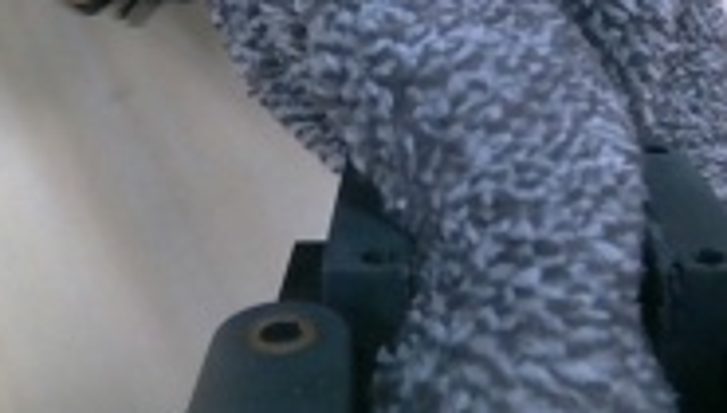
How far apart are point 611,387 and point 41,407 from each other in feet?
0.431

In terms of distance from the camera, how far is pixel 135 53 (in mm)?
214

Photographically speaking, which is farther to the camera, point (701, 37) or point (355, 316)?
point (701, 37)

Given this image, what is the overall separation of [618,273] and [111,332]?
0.126 meters

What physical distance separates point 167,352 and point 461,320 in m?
0.111

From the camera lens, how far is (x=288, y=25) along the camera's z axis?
98 mm

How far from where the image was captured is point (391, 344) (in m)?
0.082

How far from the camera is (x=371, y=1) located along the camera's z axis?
0.090 m

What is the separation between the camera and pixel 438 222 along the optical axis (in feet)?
0.275

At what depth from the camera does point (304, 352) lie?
71 mm

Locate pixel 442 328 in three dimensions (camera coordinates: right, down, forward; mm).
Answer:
(7, 11, 78)

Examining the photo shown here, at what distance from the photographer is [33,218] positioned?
0.192 metres

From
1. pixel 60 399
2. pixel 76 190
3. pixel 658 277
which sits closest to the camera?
pixel 658 277

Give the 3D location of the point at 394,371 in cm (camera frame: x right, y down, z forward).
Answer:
(0.3, 1.5, 7.9)

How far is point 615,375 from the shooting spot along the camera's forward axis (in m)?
0.073

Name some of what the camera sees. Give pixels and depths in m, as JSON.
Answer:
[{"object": "grey cloth", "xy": [485, 29], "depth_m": 0.089}]

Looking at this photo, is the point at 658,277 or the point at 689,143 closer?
the point at 658,277
